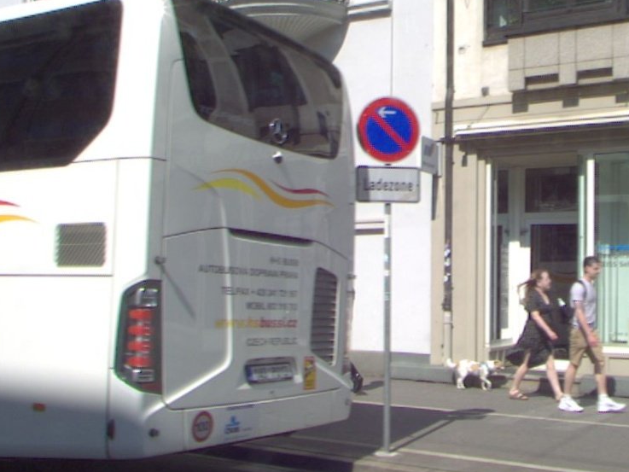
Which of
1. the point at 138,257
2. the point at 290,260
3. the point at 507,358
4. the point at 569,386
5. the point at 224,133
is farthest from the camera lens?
the point at 507,358

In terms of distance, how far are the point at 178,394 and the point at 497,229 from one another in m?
7.99

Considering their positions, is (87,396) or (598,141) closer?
(87,396)

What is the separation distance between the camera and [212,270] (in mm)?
5702

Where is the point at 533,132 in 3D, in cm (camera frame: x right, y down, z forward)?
(310, -140, 1158)

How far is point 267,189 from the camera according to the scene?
243 inches

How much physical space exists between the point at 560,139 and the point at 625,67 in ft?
4.18

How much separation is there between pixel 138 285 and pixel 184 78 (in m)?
1.32

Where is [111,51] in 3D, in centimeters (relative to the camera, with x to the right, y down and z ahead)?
(-127, -112, 552)

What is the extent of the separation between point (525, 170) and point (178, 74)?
340 inches

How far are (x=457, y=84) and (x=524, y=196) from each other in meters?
2.04

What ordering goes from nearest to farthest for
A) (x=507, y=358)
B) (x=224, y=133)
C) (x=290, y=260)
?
(x=224, y=133), (x=290, y=260), (x=507, y=358)

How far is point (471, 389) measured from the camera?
11766 mm

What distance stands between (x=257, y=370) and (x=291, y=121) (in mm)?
1944

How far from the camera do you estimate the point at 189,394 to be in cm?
549

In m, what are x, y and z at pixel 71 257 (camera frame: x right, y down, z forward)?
(-1.53, 0.13, 5.55)

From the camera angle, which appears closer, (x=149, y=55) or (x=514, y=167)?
(x=149, y=55)

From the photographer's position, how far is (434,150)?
12.7 metres

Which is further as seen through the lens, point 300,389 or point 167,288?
point 300,389

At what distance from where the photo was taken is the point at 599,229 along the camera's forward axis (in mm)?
12223

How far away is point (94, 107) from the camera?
18.2 feet

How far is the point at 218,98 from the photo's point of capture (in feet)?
19.8

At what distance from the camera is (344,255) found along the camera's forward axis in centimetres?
706
